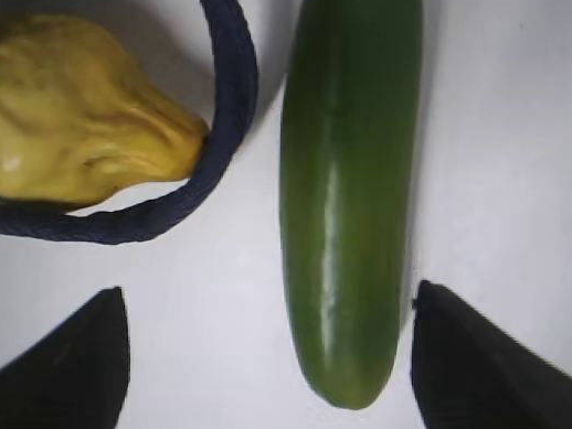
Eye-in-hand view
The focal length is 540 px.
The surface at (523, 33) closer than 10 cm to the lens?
No
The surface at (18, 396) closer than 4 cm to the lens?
No
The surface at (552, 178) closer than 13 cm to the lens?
No
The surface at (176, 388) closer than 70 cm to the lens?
Yes
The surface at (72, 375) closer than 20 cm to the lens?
Yes
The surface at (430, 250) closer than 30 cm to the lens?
Yes
